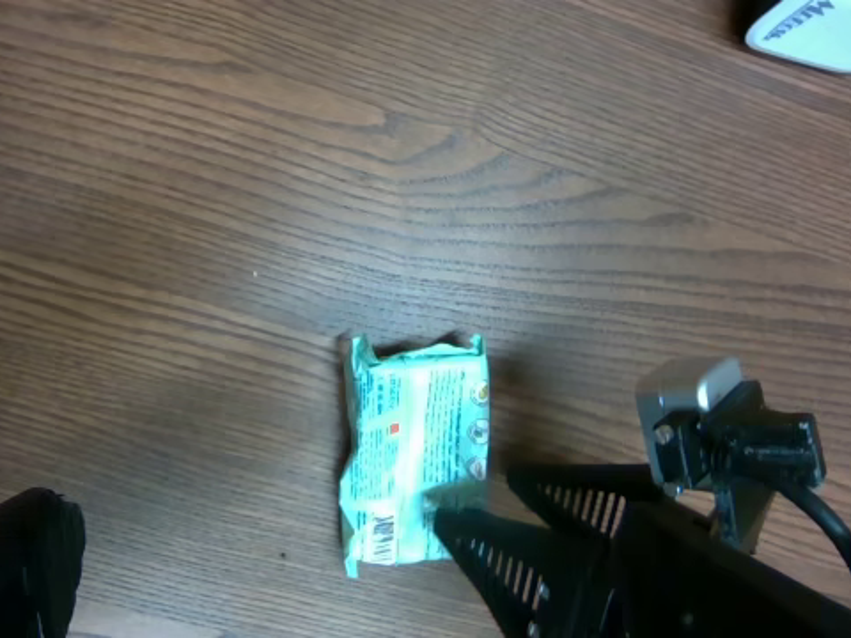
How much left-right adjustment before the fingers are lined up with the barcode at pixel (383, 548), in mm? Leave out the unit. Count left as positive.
-22
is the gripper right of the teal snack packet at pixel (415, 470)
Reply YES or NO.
NO.
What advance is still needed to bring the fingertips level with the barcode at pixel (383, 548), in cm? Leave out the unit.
14.1
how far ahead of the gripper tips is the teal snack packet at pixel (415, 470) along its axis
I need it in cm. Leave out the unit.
15.3
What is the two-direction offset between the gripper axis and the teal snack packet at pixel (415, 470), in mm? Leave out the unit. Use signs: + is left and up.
-37, -119
